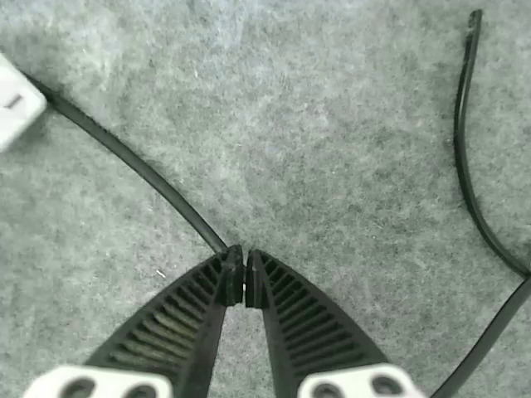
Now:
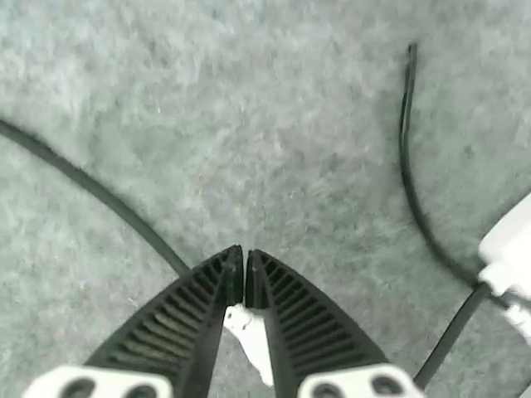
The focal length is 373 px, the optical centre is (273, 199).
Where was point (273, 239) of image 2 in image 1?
[311, 216]
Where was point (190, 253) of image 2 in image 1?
[223, 225]
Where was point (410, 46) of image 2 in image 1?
[474, 13]
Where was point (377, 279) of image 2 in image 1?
[420, 263]
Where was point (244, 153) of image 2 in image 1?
[285, 124]
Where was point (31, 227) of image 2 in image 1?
[56, 190]
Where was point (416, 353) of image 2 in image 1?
[455, 344]
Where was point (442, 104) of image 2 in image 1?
[503, 78]
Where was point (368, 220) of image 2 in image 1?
[414, 202]
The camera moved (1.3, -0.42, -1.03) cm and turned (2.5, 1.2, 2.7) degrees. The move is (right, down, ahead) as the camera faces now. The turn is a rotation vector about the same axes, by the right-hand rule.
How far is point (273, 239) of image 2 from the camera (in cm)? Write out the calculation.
Same point in image 1: (311, 216)
Lens distortion: small
Without the rotation = (311, 216) rotated by (-2.5, -1.2, -2.7) degrees = (304, 231)
Shift in x = 304 − 273 = 31 px
Pixels from centre = 304 − 273 = 31 px
Depth = (focal length × move right − pixels from centre × move ahead) ÷ shift = (373 × 1.3 − 31 × (-1.03)) ÷ 31 = (484.9 − (-31.93)) ÷ 31 = 516.83 ÷ 31 = 16.7 cm
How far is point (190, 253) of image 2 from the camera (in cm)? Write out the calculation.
Same point in image 1: (223, 225)
Lens distortion: small
Without the rotation = (223, 225) rotated by (-2.5, -1.2, -2.7) degrees = (216, 244)
Shift in x = 216 − 190 = 26 px
Pixels from centre = 216 − 273 = -57 px
Depth = (focal length × move right − pixels from centre × move ahead) ÷ shift = (373 × 1.3 − (-57) × (-1.03)) ÷ 26 = (484.9 − 58.71) ÷ 26 = 426.19 ÷ 26 = 16.4 cm
